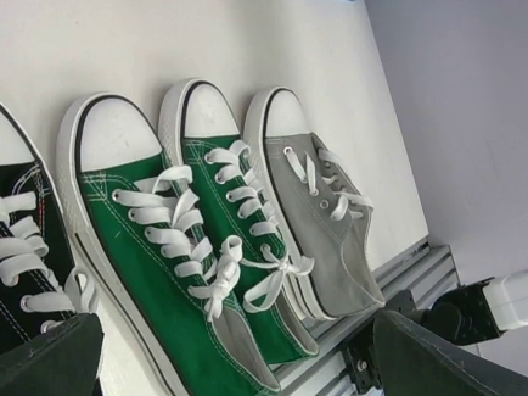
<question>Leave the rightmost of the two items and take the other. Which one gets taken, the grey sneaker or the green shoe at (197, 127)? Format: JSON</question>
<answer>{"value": "the green shoe"}</answer>
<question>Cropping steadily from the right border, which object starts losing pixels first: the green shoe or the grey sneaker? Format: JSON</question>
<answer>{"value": "the grey sneaker"}</answer>
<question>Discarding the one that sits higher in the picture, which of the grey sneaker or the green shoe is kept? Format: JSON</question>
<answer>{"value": "the grey sneaker"}</answer>
